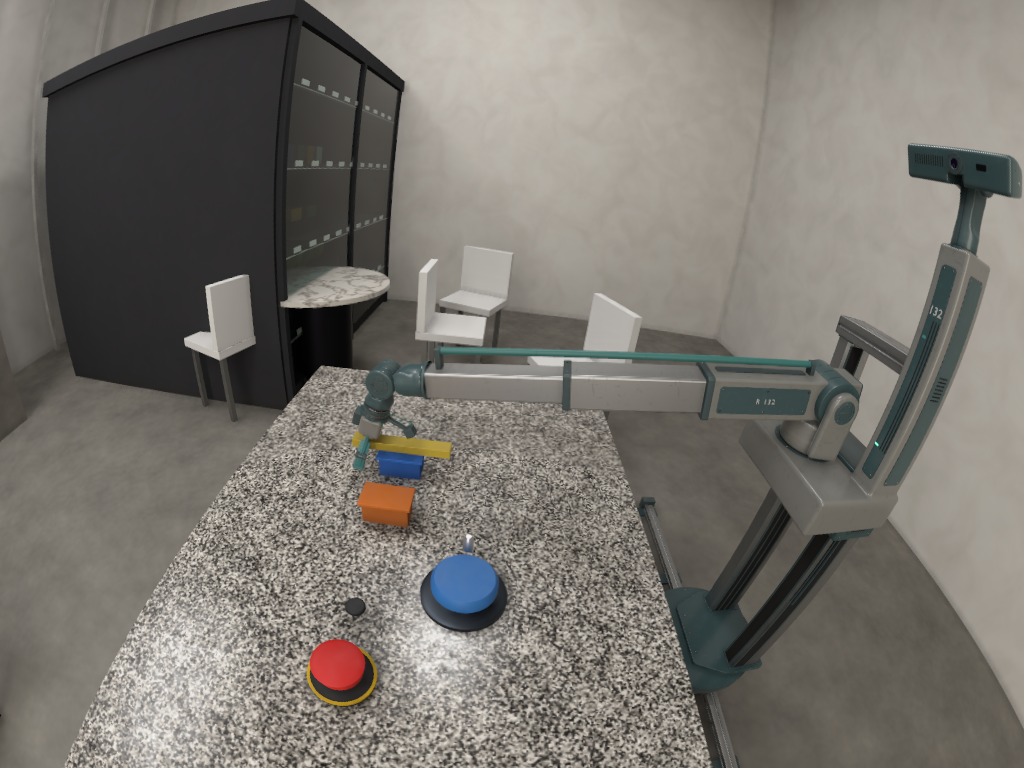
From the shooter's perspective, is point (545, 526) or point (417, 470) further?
point (417, 470)

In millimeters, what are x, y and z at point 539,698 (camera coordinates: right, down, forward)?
(43, 494, 560)

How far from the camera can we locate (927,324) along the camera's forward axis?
554mm

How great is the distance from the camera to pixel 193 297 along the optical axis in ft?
7.139

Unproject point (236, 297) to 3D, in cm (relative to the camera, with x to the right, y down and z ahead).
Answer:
(-155.8, -48.9, 209.4)

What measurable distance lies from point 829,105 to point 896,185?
48.94 inches

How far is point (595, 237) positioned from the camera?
452.0cm

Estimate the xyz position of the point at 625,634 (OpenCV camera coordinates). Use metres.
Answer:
(0.206, 0.454, 0.682)

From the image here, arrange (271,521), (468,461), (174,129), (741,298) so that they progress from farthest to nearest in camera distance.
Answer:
(741,298) > (174,129) > (468,461) > (271,521)

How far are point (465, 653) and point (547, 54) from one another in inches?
192.38

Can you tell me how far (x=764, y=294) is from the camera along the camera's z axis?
4017 millimetres

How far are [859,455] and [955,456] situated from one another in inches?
79.85

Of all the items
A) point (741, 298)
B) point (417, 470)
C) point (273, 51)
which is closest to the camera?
point (417, 470)

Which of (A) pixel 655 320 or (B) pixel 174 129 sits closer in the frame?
(B) pixel 174 129

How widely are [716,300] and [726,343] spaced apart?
536 mm

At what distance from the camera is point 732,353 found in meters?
4.636

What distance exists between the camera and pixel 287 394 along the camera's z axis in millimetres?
2512

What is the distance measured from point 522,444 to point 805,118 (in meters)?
4.421

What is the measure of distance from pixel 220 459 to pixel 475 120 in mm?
3888

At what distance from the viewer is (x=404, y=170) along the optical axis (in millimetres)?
4163

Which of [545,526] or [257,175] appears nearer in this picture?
[545,526]

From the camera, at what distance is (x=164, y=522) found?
5.021 feet

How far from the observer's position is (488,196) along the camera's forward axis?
4.317 metres
